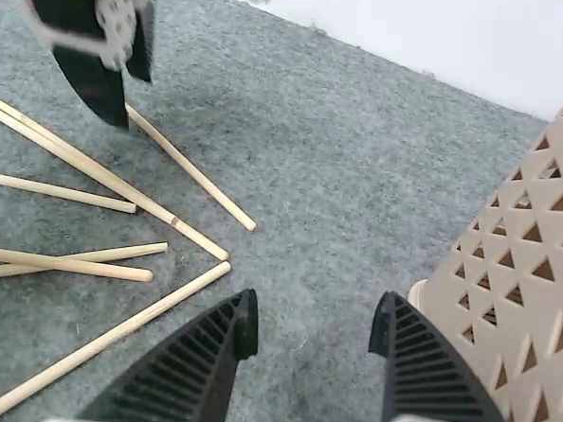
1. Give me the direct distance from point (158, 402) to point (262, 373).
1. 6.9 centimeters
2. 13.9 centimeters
2
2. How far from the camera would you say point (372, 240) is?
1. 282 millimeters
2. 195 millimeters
1
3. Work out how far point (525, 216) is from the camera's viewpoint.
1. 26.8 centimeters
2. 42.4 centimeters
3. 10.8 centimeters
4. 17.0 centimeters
4
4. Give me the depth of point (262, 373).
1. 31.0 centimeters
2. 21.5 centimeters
2
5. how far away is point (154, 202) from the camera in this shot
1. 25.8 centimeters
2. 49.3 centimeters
1
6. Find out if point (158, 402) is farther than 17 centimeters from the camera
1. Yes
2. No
2
